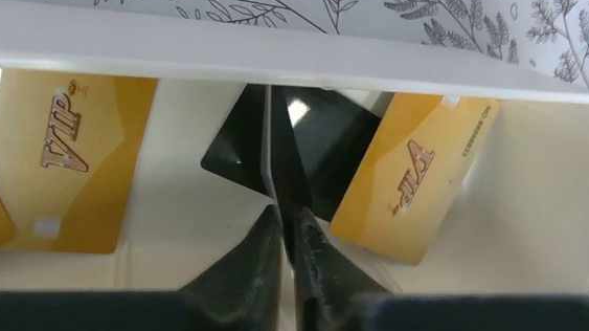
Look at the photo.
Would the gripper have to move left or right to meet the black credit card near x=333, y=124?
right
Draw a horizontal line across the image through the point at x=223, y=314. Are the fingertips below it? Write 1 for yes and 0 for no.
0
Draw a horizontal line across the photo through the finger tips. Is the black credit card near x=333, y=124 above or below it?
above
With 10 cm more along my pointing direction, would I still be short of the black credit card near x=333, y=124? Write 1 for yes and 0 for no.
0
